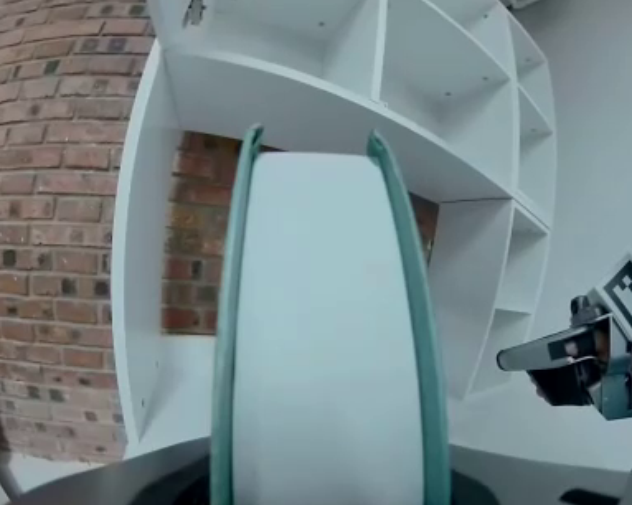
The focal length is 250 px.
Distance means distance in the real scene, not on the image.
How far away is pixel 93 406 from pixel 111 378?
0.361 feet

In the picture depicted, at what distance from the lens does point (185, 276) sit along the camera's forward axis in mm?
541

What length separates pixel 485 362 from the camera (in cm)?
65.0

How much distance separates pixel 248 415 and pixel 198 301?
57.2 cm

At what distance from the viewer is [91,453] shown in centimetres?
40.4

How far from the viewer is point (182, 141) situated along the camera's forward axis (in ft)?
1.720

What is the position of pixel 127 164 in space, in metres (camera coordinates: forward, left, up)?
(0.232, 0.198, 0.104)

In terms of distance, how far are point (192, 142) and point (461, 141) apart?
0.693 metres

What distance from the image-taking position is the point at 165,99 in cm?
30.7

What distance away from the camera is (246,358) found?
2.31 inches

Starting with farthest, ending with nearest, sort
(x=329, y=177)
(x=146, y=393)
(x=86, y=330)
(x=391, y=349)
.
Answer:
(x=86, y=330) > (x=146, y=393) > (x=329, y=177) > (x=391, y=349)

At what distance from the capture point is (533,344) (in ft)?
0.680

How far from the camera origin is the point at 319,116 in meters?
0.393

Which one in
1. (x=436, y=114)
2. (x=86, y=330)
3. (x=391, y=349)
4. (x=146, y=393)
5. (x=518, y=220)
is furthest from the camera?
(x=436, y=114)

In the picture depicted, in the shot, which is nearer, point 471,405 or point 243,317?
point 243,317

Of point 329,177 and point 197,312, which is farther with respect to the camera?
point 197,312

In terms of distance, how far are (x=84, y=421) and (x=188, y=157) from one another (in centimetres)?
73.3

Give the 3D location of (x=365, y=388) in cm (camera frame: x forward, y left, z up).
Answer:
(5.6, -1.3, -3.4)

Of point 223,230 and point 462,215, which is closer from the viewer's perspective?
point 223,230

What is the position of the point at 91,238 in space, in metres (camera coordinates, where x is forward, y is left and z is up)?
(0.450, 0.494, 0.057)

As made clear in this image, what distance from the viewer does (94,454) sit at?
407 millimetres

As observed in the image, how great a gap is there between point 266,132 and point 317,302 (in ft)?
1.595

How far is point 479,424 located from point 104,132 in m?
1.055
